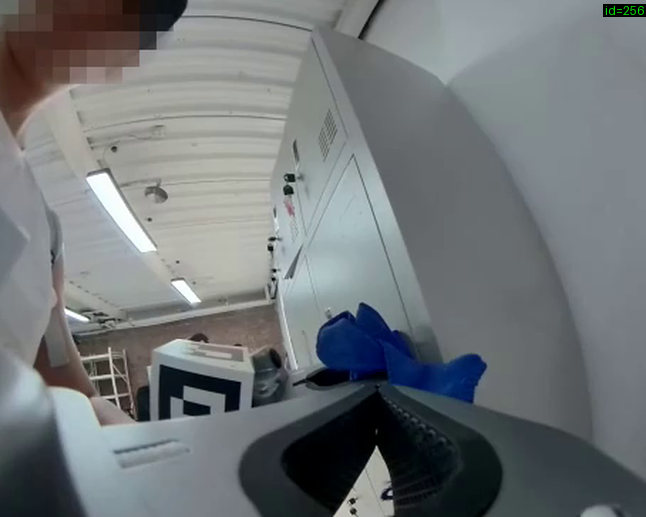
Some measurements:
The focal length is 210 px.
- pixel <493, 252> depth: 20.8 cm.
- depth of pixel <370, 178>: 21.5 cm.
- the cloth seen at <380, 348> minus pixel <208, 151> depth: -165.7 cm.
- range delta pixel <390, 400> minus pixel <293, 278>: -59.0 cm.
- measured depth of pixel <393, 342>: 14.7 cm.
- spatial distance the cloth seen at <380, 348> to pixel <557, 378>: 30.1 cm.
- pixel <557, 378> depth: 15.9 cm.
